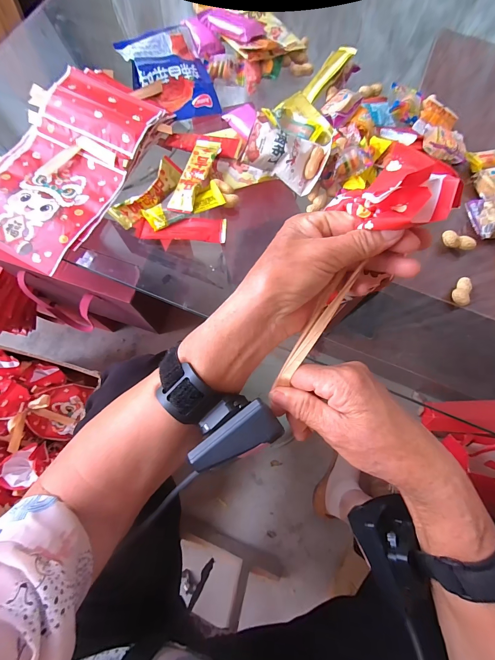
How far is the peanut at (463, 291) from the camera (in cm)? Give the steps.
Edge pixels: (462, 277), (462, 306)
Physical size ≈ 3.4 cm
Size in the image = 306 - 277 = 29 px
Focal length ≈ 290 px
Distance from the camera = focal length * physical size / size in the image = 290 * 3.4 / 29 = 34.0 cm
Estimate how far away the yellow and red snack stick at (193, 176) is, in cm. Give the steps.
Edge pixels: (212, 141), (179, 213)
Physical size ≈ 10.0 cm
Size in the image = sqrt((212 - 179)^2 + (213 - 141)^2) = 79 px
Distance from the camera = focal length * physical size / size in the image = 290 * 10.0 / 79 = 36.7 cm
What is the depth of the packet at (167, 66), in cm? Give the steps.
Edge pixels: (149, 32), (191, 119)
Physical size ≈ 13.9 cm
Size in the image = sqrt((191 - 149)^2 + (119 - 32)^2) = 97 px
Distance from the camera = focal length * physical size / size in the image = 290 * 13.9 / 97 = 41.6 cm
